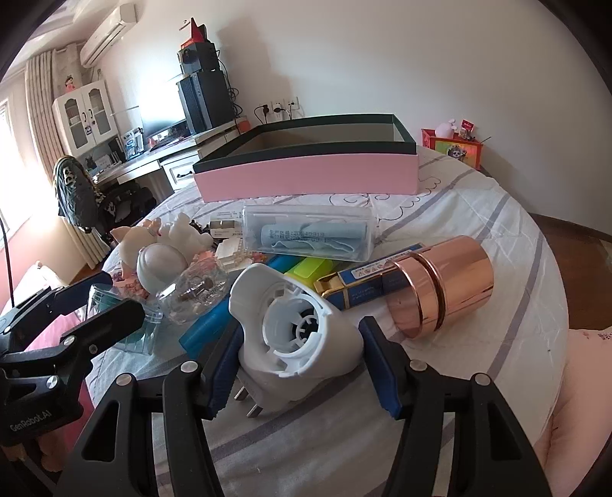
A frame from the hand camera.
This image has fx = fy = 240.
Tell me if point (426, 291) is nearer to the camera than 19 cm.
Yes
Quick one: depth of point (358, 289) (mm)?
138 mm
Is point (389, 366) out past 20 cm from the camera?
No
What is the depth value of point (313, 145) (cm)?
23 cm
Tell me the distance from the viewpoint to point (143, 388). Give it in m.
0.06 m
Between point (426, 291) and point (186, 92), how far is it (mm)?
1463 mm
